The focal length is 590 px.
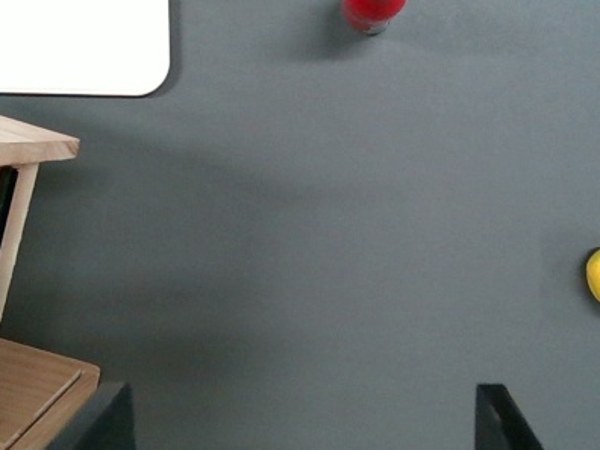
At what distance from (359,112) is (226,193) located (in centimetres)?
16.1

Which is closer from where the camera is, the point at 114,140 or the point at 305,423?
the point at 114,140

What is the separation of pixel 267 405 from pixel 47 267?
0.279 m

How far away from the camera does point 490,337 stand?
634mm

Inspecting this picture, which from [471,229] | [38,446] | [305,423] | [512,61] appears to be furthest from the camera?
[305,423]

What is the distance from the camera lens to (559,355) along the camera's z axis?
63.5 cm

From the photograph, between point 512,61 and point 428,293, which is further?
point 428,293

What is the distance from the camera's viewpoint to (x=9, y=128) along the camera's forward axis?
403 millimetres

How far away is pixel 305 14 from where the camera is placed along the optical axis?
57.2 cm

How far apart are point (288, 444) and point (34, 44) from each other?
50.2 cm

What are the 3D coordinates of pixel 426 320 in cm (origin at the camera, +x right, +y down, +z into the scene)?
(13.8, 10.3, 63.2)

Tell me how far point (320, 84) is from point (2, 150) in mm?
321

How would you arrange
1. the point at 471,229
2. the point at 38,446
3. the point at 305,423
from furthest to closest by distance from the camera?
the point at 305,423 → the point at 471,229 → the point at 38,446

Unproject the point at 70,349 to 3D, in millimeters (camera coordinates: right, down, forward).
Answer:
(-248, 134, 655)

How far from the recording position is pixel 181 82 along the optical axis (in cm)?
59.0

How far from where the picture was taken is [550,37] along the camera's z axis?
56.6 cm

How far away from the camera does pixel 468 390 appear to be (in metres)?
0.647

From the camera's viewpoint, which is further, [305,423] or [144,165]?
[305,423]

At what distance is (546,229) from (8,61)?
1.899 ft

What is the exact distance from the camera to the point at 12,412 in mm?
543

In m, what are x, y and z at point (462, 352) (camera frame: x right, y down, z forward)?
(0.179, 0.139, 0.638)

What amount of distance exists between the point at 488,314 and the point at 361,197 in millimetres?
190

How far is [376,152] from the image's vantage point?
597mm
